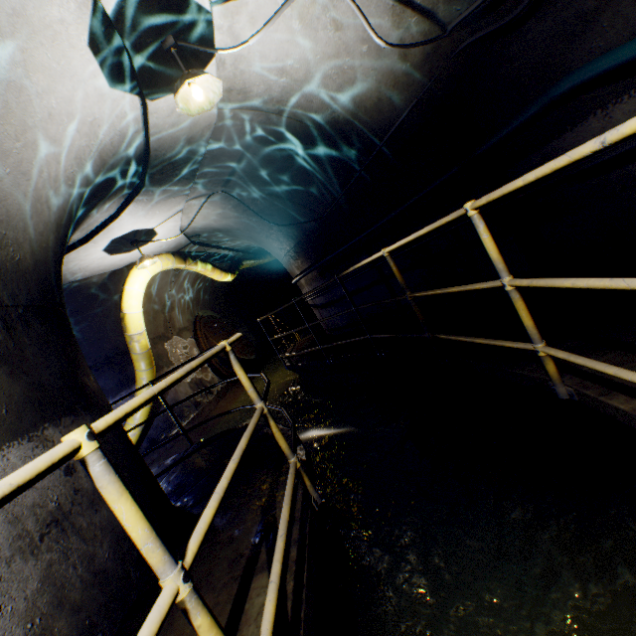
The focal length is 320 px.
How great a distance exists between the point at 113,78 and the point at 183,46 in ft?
2.27

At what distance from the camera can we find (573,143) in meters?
2.47

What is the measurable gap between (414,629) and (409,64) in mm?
4659

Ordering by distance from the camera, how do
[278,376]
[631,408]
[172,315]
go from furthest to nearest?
1. [278,376]
2. [172,315]
3. [631,408]

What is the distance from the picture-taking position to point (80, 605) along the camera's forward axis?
1905 mm

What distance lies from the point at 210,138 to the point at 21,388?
375cm

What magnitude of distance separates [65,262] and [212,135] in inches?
137

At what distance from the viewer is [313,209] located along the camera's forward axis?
590 centimetres

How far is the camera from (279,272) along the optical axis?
726 inches

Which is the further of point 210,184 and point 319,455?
point 210,184

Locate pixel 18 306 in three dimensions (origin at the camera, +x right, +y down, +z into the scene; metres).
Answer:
(-2.27, -0.09, 2.41)

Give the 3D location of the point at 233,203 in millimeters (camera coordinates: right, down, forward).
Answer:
(-1676, -2264, 6273)

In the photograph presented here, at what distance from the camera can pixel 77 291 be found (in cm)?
689

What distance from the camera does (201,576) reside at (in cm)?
206

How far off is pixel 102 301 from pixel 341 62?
7.17 metres

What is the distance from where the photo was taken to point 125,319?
6.88m

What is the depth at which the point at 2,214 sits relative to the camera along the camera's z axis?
2.36m

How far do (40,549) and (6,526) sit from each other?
9.4 inches

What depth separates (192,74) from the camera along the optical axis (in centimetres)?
266

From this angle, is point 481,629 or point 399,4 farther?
point 399,4

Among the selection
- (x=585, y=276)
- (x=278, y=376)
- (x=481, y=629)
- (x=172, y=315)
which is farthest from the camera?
(x=278, y=376)

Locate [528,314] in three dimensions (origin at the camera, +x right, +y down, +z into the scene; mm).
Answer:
(1266, -21, 1916)
